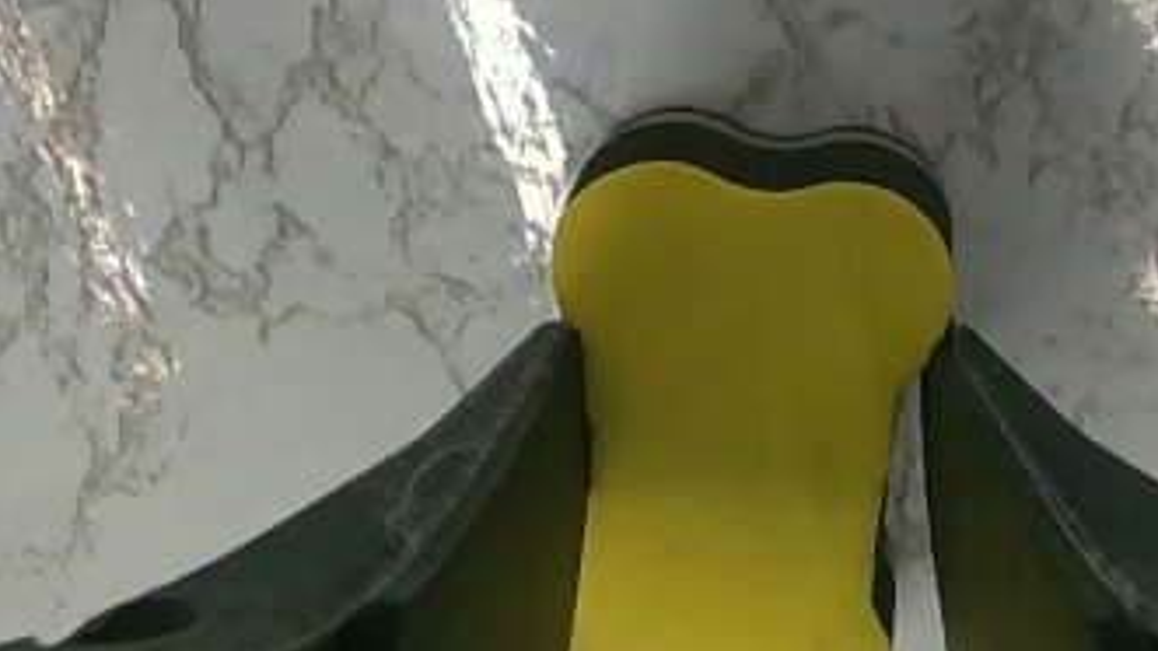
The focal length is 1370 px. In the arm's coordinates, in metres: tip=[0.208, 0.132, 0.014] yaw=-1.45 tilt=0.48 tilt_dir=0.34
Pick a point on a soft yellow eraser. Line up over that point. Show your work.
Soft yellow eraser: pixel (739, 495)
Spot straight below the gripper: (752, 355)
Gap right in the image ~ 0.000 m
Gap up in the image ~ -0.009 m
Image right, in the arm's axes = (cos(yaw), sin(yaw)) = (cos(-1.45), sin(-1.45)) = (0.121, -0.993)
Image up, in the arm's axes = (-sin(yaw), cos(yaw)) = (0.993, 0.121)
Move = gap right * image right + gap up * image up = 0.000 * (0.121, -0.993) + (-0.009) * (0.993, 0.121) = (-0.009, -0.001) m
Target = tip + move = (0.208, 0.132) + (-0.009, -0.001) = (0.199, 0.131) m
Distance to move = sqrt((-0.009)**2 + (-0.001)**2) = 0.009 m
Already lined up (within 0.02 m)? 0.009 < 0.02, so yes
